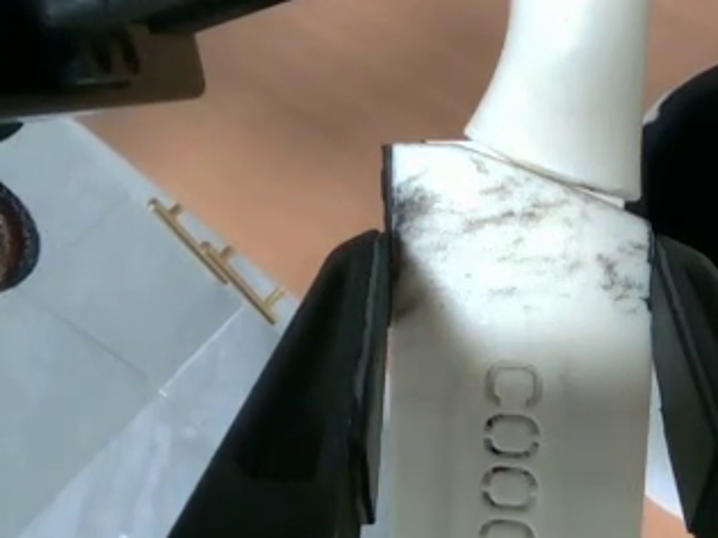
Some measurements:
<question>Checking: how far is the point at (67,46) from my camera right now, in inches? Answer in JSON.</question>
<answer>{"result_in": 5.2}</answer>
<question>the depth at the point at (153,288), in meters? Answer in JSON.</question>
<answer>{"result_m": 1.314}</answer>
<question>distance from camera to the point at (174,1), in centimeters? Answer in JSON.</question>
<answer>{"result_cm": 12.3}</answer>
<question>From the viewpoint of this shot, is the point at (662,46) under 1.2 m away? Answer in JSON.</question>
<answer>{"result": true}</answer>
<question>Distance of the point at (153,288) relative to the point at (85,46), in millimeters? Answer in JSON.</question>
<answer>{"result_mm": 1218}</answer>
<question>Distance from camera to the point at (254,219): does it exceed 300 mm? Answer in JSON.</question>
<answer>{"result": true}</answer>
